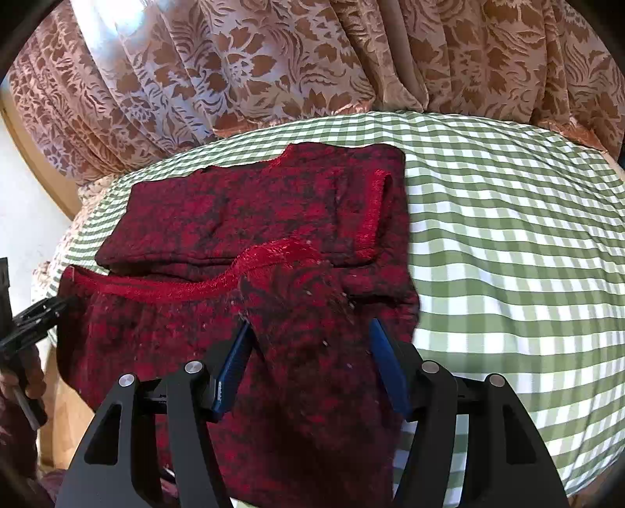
The spot at pixel (304, 360) is at a depth of 10.0 cm.
The spot at pixel (145, 332) and the spot at pixel (381, 118) are 42.6 cm apart.
Seen from the camera, the spot at pixel (372, 289) lies at a depth of 14.5 cm.
From where the picture was taken, the spot at pixel (145, 332) is about 15.5 cm away.
The distance from the spot at pixel (304, 360) to the spot at pixel (345, 79) is 45.8 cm.
Of the spot at pixel (153, 234) and the spot at pixel (345, 79), the more remote from the camera is the spot at pixel (345, 79).
